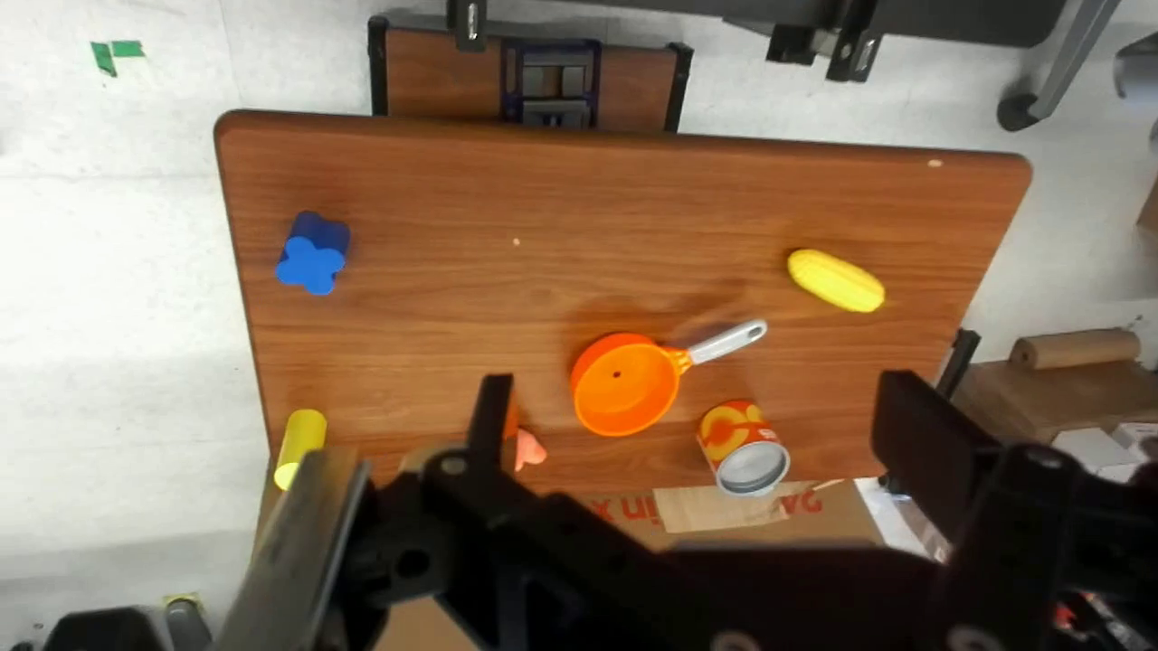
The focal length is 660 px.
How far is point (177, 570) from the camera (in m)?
1.559
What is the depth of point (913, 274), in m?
0.548
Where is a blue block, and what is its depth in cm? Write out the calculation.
Position in the image: (312, 253)
Edge pixels: (303, 287), (326, 219)
Size in the image = √((326 − 303)² + (287 − 219)²) = 72 px
Actual size ≈ 4.7 cm
Distance from the camera = focal length × actual size / size in the image = 660 × 4.7 / 72 = 43.1 cm
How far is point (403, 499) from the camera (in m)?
0.113
